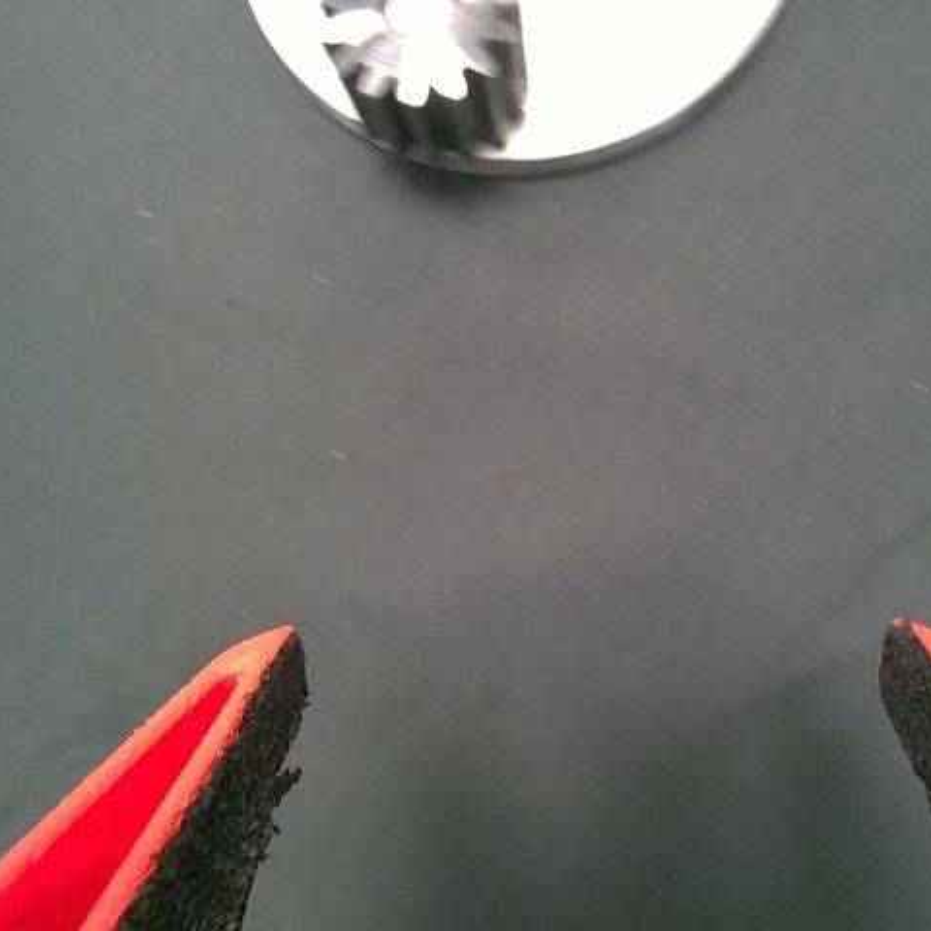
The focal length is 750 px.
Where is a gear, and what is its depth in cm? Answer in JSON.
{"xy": [433, 68], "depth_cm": 14.4}
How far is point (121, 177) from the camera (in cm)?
18.0
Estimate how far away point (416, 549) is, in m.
0.165
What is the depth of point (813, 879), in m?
0.153
